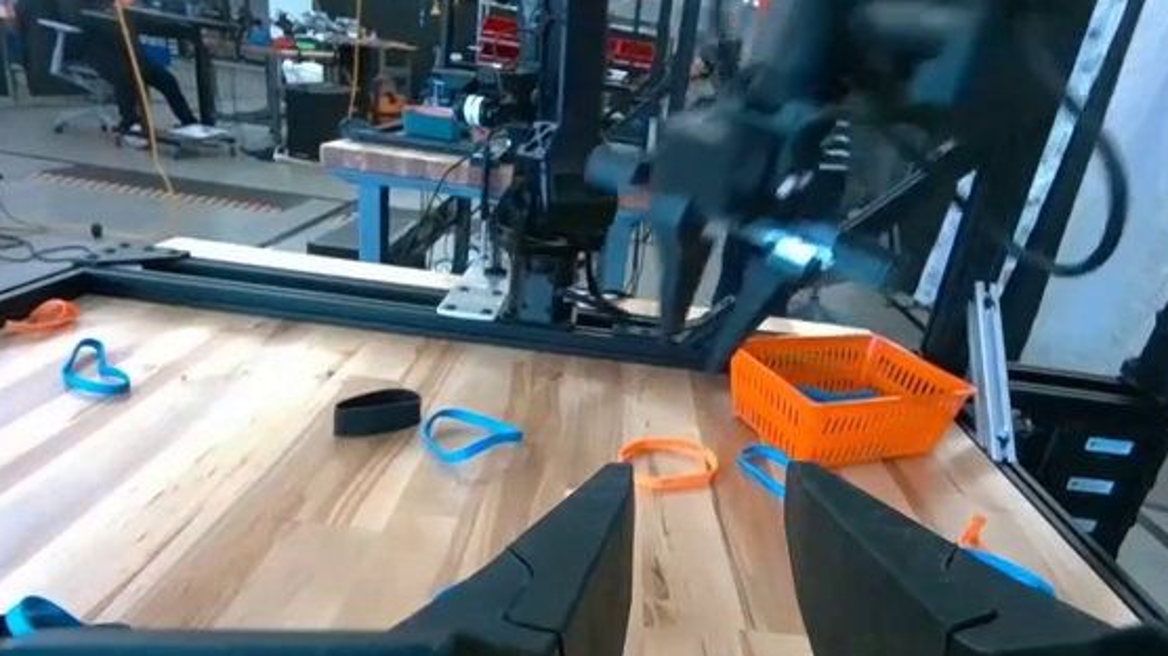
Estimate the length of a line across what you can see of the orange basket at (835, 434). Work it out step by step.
True size ≈ 16.6 cm
Edge pixels: (734, 403), (967, 397)
Size in the image = √((967 − 734)² + (403 − 397)²) = 233 px
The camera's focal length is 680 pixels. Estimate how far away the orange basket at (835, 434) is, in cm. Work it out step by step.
Distance from the camera = focal length × true size ÷ size in the image = 680 × 16.6 ÷ 233 = 48.4 cm
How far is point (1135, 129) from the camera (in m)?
2.459
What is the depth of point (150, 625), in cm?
26.7
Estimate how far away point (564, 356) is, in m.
0.574
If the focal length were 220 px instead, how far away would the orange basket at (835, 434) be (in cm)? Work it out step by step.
Distance from the camera = focal length × true size ÷ size in the image = 220 × 16.6 ÷ 233 = 15.7 cm
